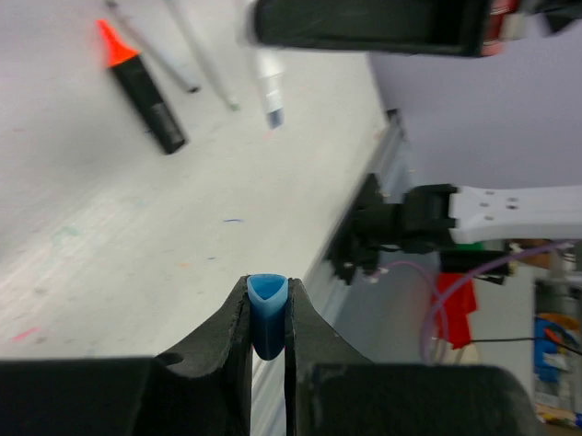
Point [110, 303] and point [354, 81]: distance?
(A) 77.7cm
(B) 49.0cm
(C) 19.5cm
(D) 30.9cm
B
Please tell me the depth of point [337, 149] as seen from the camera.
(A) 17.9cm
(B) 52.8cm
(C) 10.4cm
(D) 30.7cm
B
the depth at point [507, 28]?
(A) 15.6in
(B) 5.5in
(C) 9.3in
B
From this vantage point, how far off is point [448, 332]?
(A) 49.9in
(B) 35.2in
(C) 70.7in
B
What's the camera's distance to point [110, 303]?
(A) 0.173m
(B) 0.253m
B
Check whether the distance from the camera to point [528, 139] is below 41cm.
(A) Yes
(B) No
B
